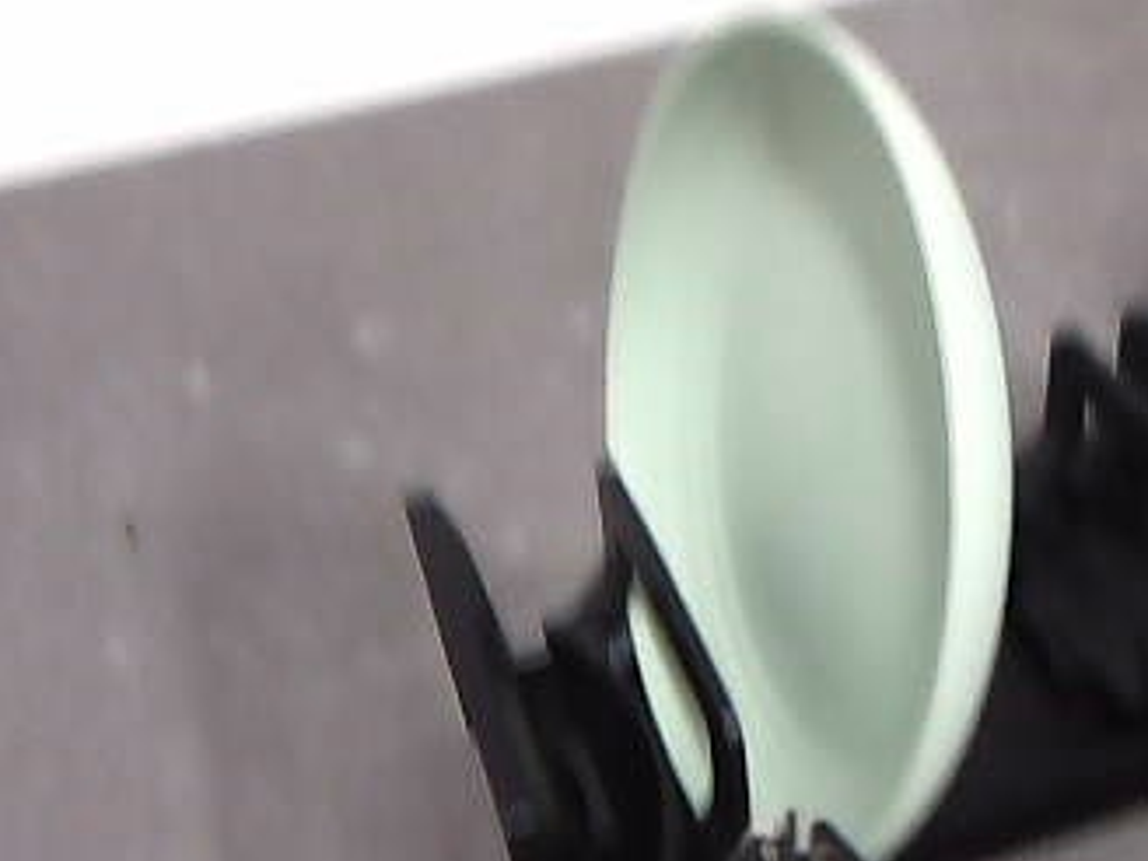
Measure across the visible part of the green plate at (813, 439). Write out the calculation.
Real span ≈ 18.3 cm
Edge pixels: (808, 19), (808, 813)
Span in the image = 813 - 19 = 794 px
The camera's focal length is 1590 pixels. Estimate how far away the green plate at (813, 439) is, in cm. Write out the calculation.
Distance = focal length * real span / span in the image = 1590 * 18.3 / 794 = 36.6 cm
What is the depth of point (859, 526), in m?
0.37
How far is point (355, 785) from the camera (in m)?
0.45
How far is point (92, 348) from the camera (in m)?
0.62
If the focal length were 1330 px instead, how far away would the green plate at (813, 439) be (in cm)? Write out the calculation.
Distance = focal length * real span / span in the image = 1330 * 18.3 / 794 = 30.7 cm
